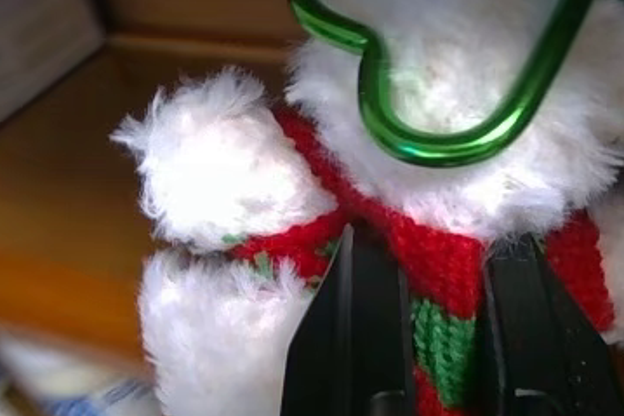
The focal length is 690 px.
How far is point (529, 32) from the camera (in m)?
0.08
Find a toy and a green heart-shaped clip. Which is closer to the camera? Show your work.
Toy: pixel (254, 181), depth ≈ 10.2 cm
Green heart-shaped clip: pixel (466, 147), depth ≈ 8.1 cm
Comparison: 8.1 < 10.2
Answer: green heart-shaped clip
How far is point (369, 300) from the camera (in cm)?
8.2
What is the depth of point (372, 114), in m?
0.08
